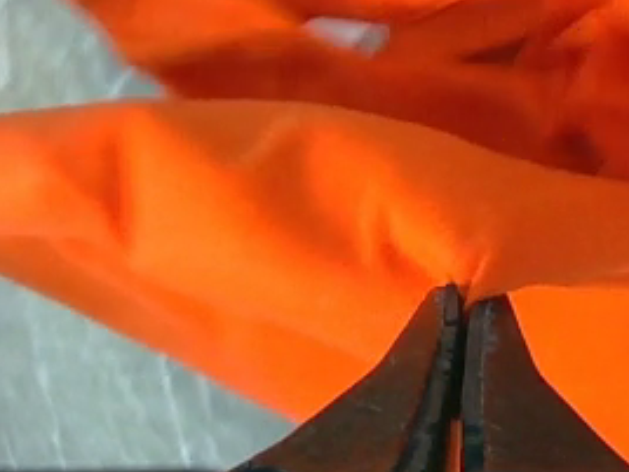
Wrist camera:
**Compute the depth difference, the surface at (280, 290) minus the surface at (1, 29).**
-24.8 centimetres

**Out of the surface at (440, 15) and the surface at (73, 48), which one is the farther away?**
The surface at (73, 48)

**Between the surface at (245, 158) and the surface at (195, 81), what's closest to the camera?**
The surface at (245, 158)

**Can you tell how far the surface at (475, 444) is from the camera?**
8.4 centimetres

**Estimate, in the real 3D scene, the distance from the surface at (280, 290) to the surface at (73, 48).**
24.9 centimetres

